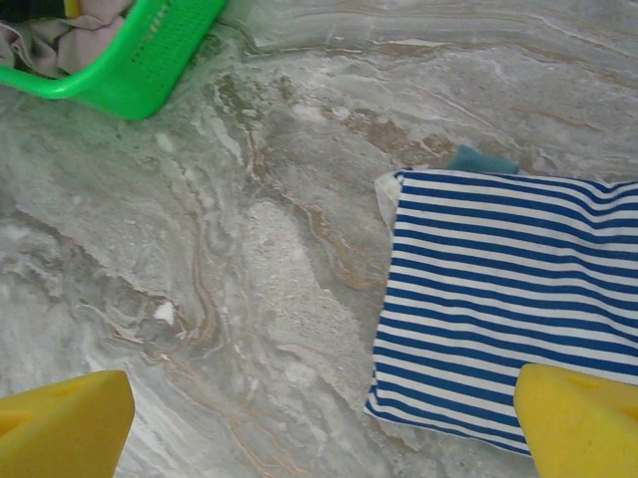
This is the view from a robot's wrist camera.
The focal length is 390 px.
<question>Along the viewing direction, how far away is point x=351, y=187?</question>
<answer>approx. 32.3 cm</answer>
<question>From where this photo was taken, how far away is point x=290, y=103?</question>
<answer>approx. 37.0 cm</answer>
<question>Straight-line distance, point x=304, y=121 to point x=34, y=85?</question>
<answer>approx. 23.3 cm</answer>
